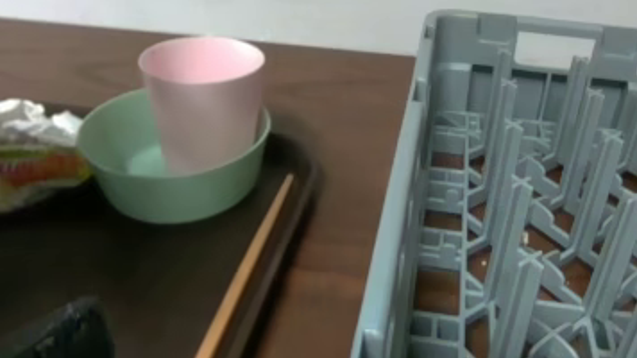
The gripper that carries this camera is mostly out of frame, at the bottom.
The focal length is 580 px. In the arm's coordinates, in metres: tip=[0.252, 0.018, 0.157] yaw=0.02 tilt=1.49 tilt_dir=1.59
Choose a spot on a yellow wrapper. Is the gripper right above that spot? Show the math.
Yellow wrapper: at (20, 174)
Where the gripper would land: below the image
Offset right in the image ≈ -0.226 m
Offset up in the image ≈ 0.236 m
Image right, in the arm's axes = (cos(yaw), sin(yaw)) = (cos(0.02), sin(0.02)) = (1.000, 0.020)
Image up, in the arm's axes = (-sin(yaw), cos(yaw)) = (-0.020, 1.000)
Move = offset right × image right + offset up × image up = -0.226 × (1.000, 0.020) + 0.236 × (-0.020, 1.000) = (-0.231, 0.231) m
Target = tip + move = (0.252, 0.018) + (-0.231, 0.231) = (0.021, 0.249) m
Distance to move = √((-0.231)² + 0.231²) = 0.327 m
Lined up (within 0.02 m)? 0.327 ≥ 0.02, so no
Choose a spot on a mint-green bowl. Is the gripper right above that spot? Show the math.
Mint-green bowl: at (167, 179)
Where the gripper would land: below the image
Offset right in the image ≈ -0.120 m
Offset up in the image ≈ 0.206 m
Image right, in the arm's axes = (cos(yaw), sin(yaw)) = (cos(0.02), sin(0.02)) = (1.000, 0.020)
Image up, in the arm's axes = (-sin(yaw), cos(yaw)) = (-0.020, 1.000)
Move = offset right × image right + offset up × image up = -0.120 × (1.000, 0.020) + 0.206 × (-0.020, 1.000) = (-0.124, 0.204) m
Target = tip + move = (0.252, 0.018) + (-0.124, 0.204) = (0.128, 0.222) m
Distance to move = √((-0.124)² + 0.204²) = 0.239 m
Lined up (within 0.02 m)? 0.239 ≥ 0.02, so no
